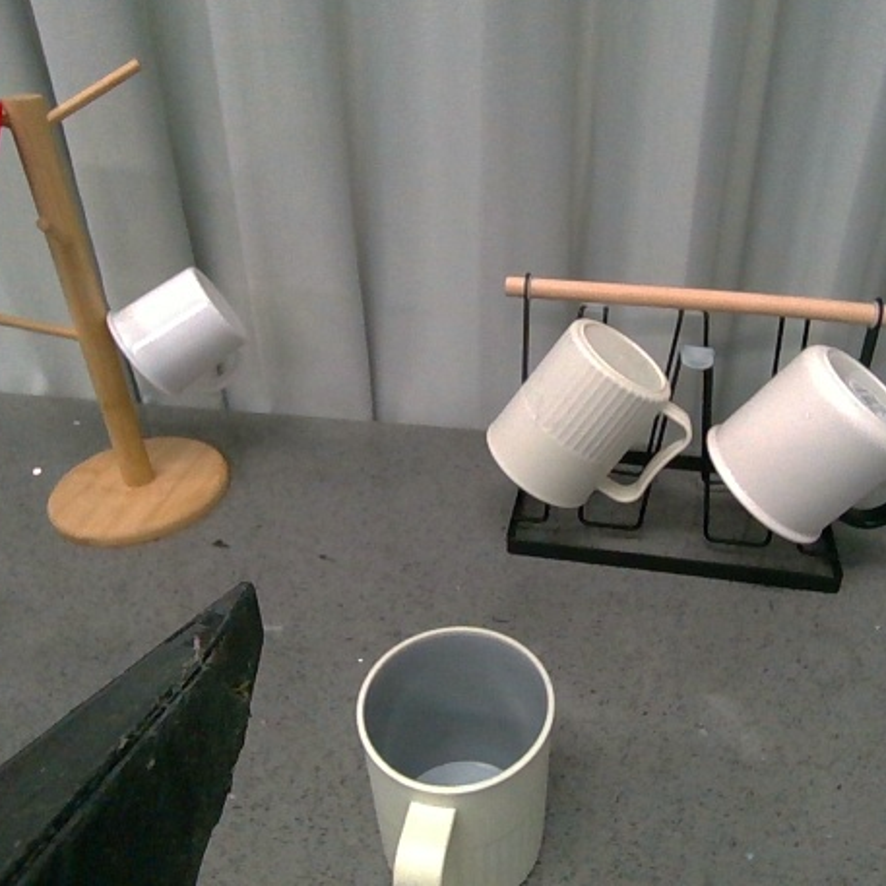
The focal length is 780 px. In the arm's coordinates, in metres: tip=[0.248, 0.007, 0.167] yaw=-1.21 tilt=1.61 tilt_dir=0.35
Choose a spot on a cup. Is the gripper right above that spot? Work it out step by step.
Cup: pixel (456, 702)
Spot straight below the gripper: below the picture
Offset right in the picture: about -0.034 m
Offset up in the picture: about 0.195 m
Picture right, in the arm's axes = (cos(yaw), sin(yaw)) = (cos(-1.21), sin(-1.21)) = (0.353, -0.936)
Picture up, in the arm's axes = (-sin(yaw), cos(yaw)) = (0.936, 0.353)
Move = offset right * picture right + offset up * picture up = -0.034 * (0.353, -0.936) + 0.195 * (0.936, 0.353) = (0.171, 0.101) m
Target = tip + move = (0.248, 0.007) + (0.171, 0.101) = (0.419, 0.108) m
Distance to move = sqrt(0.171^2 + 0.101^2) = 0.199 m
Lined up (within 0.02 m)? 0.199 >= 0.02, so no
